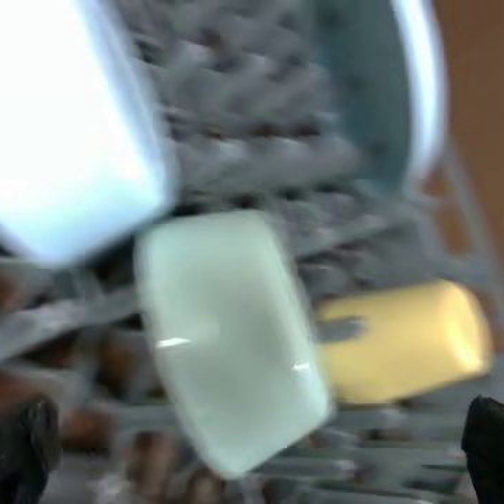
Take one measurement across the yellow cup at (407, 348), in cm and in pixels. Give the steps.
Real size ≈ 7.0 cm
Edges: (396, 288), (417, 395)
Apparent size = √((417 − 396)² + (395 − 288)²) = 109 px
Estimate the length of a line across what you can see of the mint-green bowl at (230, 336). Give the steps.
Real size ≈ 9.7 cm
Edges: (191, 217), (274, 454)
Apparent size = √((274 − 191)² + (454 − 217)²) = 251 px
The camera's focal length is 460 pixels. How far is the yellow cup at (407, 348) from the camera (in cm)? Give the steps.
Distance from the camera = focal length × real size / apparent size = 460 × 7.0 / 109 = 29.5 cm
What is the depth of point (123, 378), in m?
0.240
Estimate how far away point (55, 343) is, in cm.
21.6
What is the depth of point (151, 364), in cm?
23.6
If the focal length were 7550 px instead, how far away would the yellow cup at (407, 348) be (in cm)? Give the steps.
Distance from the camera = focal length × real size / apparent size = 7550 × 7.0 / 109 = 484.9 cm
